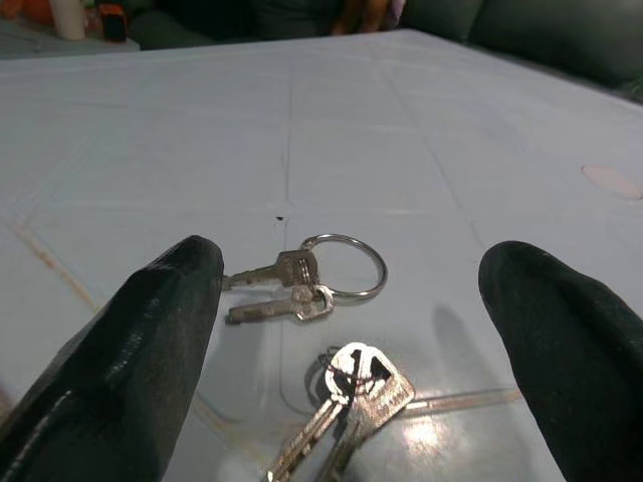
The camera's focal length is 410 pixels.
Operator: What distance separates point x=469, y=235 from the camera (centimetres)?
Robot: 22 centimetres.
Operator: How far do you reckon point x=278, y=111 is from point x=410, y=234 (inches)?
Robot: 6 inches.
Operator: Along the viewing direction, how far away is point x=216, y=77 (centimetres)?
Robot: 33 centimetres.
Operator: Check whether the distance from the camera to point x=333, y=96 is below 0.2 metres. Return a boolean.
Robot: False
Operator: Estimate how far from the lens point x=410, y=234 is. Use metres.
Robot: 0.21 metres.
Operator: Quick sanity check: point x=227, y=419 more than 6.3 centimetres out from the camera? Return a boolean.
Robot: True
